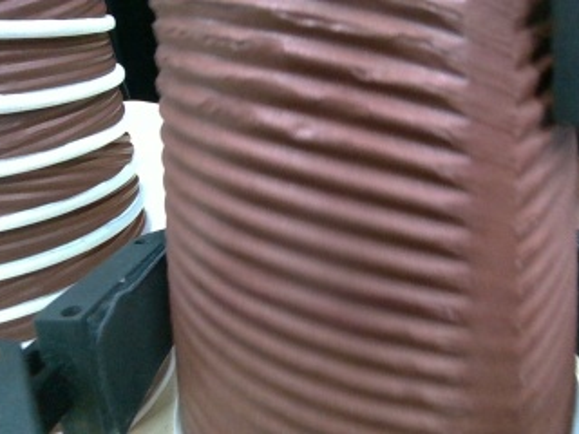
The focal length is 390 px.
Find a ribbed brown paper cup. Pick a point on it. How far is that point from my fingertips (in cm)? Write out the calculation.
Where the fingertips would meet: at (359, 243), depth: about 11.4 cm
Ribbed brown paper cup: at (371, 169), depth: about 5.0 cm
Forward = object depth - fingertip depth = 5.0 - 11.4 = -6.4 cm
Right of the fingertips: about -0.4 cm
Down from the fingertips: about -1.4 cm
Distance = sqrt(forward^2 + right^2 + down^2) = sqrt((-6.4)^2 + (-0.4)^2 + (-1.4)^2) = 6.6 cm
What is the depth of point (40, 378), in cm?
5.6
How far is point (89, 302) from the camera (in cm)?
6.2
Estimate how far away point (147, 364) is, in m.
0.071
